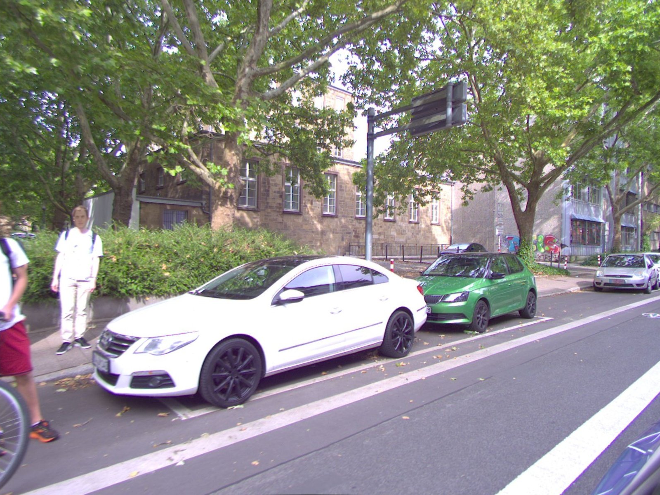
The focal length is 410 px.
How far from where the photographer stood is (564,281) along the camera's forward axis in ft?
57.8

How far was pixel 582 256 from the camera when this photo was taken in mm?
36840

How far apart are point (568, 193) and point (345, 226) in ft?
63.4

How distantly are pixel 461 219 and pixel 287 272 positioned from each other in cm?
4099

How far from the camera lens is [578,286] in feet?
53.7

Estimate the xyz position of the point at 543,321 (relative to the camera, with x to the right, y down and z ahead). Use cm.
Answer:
(439, 146, 867)

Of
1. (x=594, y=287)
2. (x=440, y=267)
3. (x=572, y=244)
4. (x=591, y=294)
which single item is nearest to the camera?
(x=440, y=267)

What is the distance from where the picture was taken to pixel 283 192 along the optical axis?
28.1m

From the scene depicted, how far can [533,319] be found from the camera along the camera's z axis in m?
8.85

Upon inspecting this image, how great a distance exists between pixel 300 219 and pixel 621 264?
61.7ft

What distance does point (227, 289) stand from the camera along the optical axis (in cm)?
469

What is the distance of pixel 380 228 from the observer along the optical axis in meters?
35.1

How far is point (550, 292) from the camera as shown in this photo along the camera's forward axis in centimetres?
1474

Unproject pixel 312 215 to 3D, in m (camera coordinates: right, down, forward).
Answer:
(-1.35, -2.26, 29.96)

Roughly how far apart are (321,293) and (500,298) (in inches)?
187

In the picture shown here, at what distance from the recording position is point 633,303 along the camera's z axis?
37.9 ft

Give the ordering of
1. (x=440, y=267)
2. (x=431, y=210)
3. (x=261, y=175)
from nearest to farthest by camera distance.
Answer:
1. (x=440, y=267)
2. (x=261, y=175)
3. (x=431, y=210)

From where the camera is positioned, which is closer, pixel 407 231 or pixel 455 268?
pixel 455 268

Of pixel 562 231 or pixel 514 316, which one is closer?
pixel 514 316

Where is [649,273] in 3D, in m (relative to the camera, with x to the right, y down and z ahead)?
(11.38, 0.87, 15.15)

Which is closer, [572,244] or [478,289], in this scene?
[478,289]

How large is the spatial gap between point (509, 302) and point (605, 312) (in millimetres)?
3172

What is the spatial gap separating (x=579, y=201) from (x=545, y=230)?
360 cm
